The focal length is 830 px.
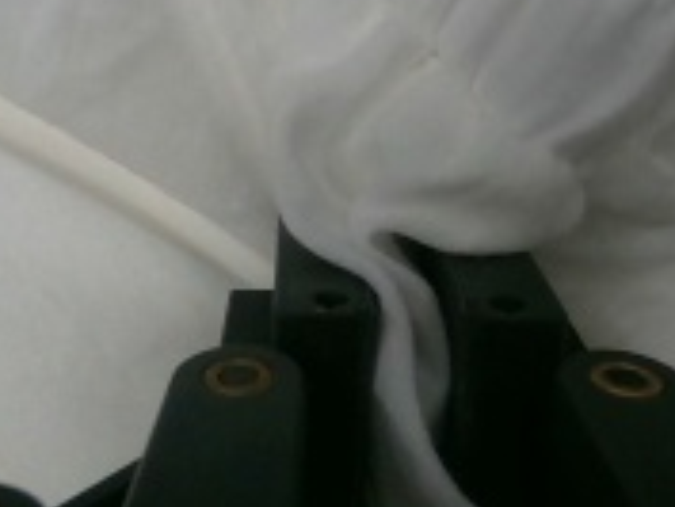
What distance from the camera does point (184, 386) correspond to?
0.073 metres

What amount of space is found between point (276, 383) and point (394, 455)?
0.017 m

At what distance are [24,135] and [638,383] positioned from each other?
0.311 feet

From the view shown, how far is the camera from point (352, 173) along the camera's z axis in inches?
3.91

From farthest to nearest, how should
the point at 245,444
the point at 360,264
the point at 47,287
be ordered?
1. the point at 47,287
2. the point at 360,264
3. the point at 245,444

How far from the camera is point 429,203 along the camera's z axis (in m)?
0.095

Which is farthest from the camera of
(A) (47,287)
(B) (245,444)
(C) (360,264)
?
(A) (47,287)

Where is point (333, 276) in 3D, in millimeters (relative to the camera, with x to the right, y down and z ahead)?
(-1, 2, 89)

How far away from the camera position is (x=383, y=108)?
10.0 cm

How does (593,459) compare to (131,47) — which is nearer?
(593,459)

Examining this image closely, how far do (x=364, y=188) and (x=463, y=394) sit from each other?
0.028 metres

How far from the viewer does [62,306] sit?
11.4cm

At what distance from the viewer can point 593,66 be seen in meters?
0.096

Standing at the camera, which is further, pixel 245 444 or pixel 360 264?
pixel 360 264

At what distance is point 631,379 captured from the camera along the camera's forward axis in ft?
0.247

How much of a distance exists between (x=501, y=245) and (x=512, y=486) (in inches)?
1.03

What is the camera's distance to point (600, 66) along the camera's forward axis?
96 millimetres

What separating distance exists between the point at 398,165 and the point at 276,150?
0.061ft

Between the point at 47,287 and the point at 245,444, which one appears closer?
the point at 245,444

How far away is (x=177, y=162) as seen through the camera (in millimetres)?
119

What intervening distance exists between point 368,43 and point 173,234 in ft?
0.124

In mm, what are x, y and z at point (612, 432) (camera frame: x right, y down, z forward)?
(21, 14, 67)

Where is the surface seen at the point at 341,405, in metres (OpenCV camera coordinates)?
(0.000, 0.015, 0.081)
